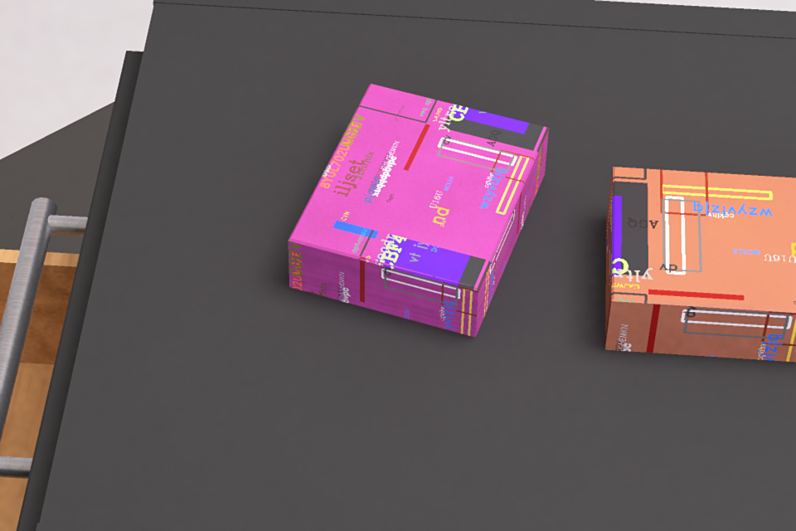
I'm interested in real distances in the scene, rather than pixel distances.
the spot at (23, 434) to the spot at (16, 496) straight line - 36 mm
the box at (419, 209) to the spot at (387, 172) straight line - 22 mm
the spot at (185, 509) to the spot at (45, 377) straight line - 334 mm
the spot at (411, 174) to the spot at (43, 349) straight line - 311 mm
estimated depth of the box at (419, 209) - 782 mm
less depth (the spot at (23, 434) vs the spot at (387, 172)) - the spot at (387, 172)
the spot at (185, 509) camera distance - 724 mm
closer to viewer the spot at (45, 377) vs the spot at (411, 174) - the spot at (411, 174)
